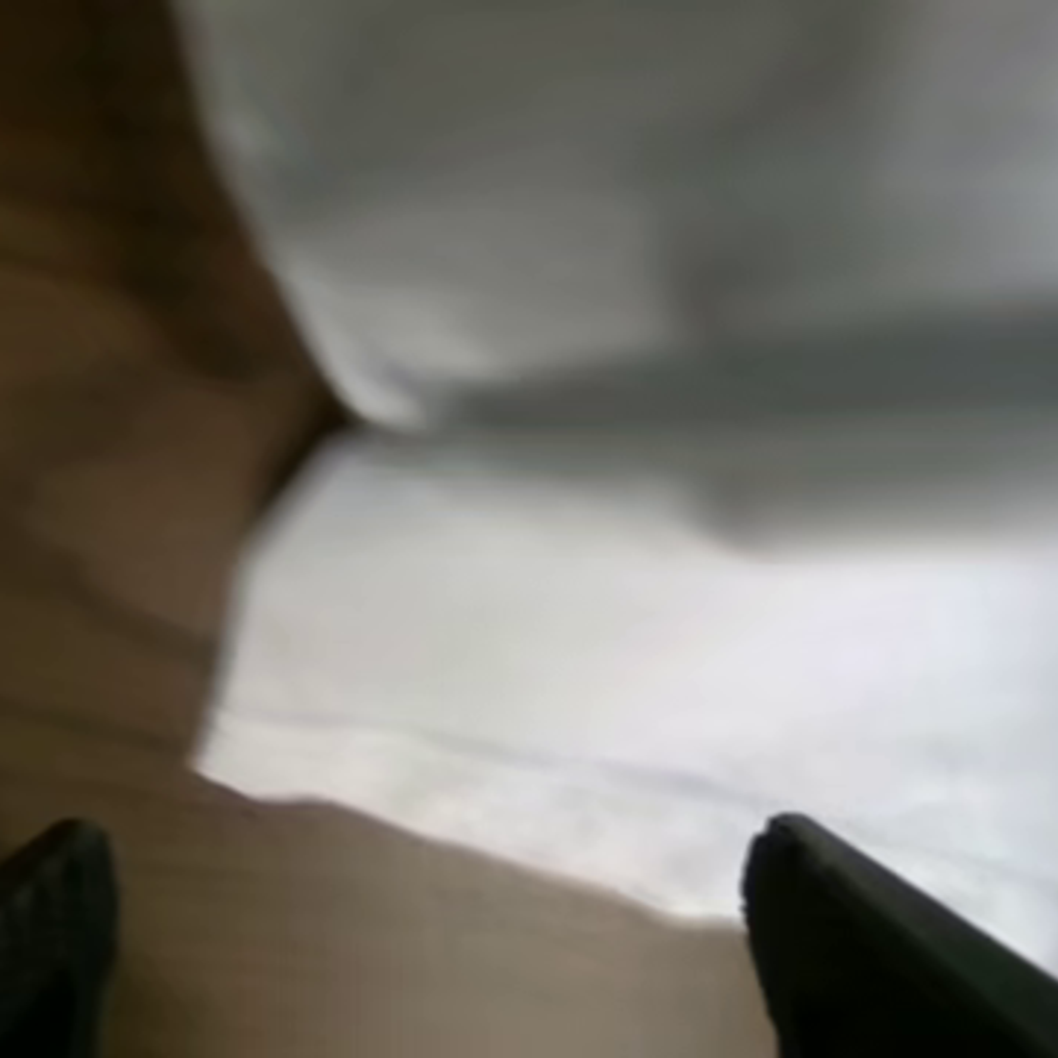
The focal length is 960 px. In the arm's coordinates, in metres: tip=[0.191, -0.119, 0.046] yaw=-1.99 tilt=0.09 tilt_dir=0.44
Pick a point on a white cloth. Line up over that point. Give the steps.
White cloth: pixel (827, 304)
Spot straight below the gripper: (453, 602)
Error right in the picture ≈ 0.048 m
Error up in the picture ≈ 0.048 m
Picture right, in the arm's axes = (cos(yaw), sin(yaw)) = (cos(-1.99), sin(-1.99)) = (-0.407, -0.913)
Picture up, in the arm's axes = (-sin(yaw), cos(yaw)) = (0.913, -0.407)
Move = error right · picture right + error up · picture up = 0.048 · (-0.407, -0.913) + 0.048 · (0.913, -0.407) = (0.024, -0.063) m
New position = tip + move = (0.191, -0.119) + (0.024, -0.063) = (0.215, -0.182) m
Length of the move = √(0.024² + (-0.063)²) = 0.067 m
Lined up before moving (within 0.02 m)? 0.067 ≥ 0.02, so no
